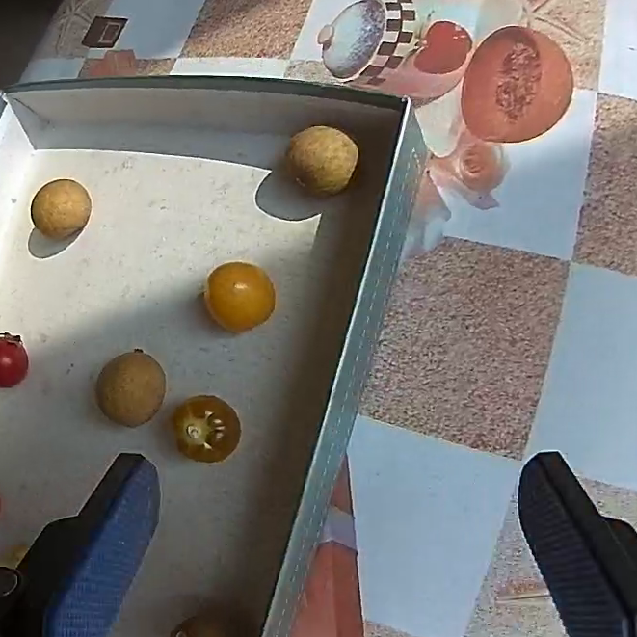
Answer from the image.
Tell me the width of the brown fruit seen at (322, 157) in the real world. The brown fruit seen at (322, 157): about 2.4 cm.
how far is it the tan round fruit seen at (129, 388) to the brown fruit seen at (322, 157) Roughly 10.3 cm in a straight line.
